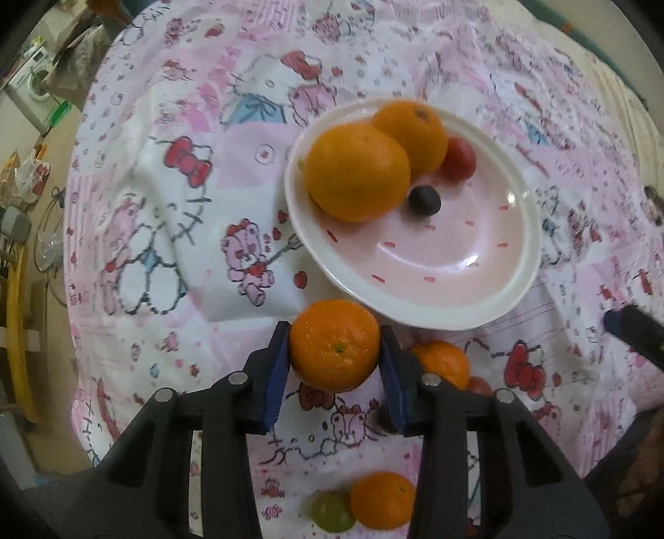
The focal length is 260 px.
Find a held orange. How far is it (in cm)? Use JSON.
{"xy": [334, 345], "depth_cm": 9.6}
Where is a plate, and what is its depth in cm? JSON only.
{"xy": [523, 265], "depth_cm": 14.9}
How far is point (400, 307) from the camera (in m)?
0.13
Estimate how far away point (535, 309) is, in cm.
15.5
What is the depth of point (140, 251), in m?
0.14
